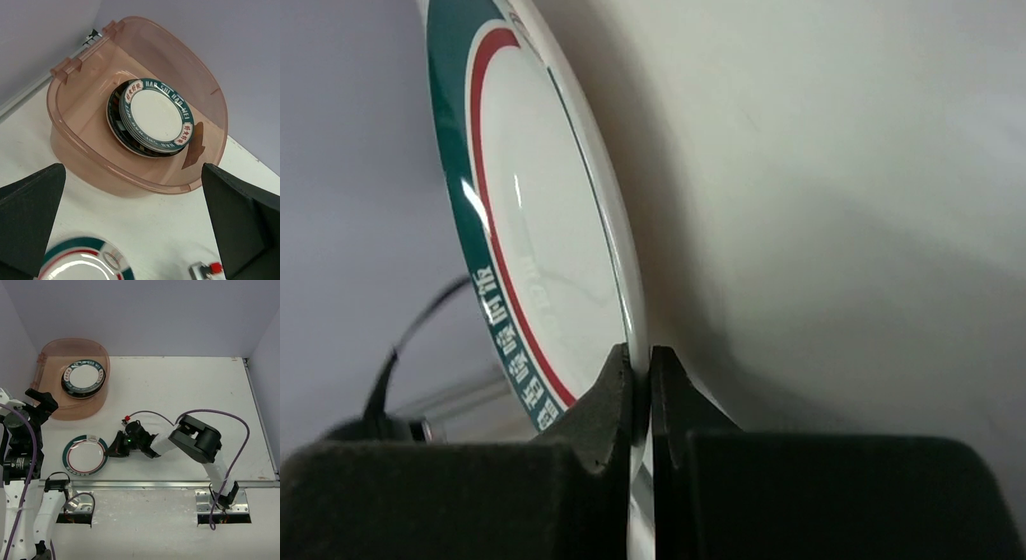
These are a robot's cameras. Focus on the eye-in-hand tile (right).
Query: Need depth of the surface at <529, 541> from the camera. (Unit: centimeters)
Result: 3.1 cm
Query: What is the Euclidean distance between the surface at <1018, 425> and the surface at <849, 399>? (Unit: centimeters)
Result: 3.1 cm
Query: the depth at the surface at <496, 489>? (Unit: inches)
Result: 1.3 in
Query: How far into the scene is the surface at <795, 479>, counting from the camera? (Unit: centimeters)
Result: 3.3 cm
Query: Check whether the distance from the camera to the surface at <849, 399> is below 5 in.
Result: yep
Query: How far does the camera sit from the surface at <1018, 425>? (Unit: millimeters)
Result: 68 mm
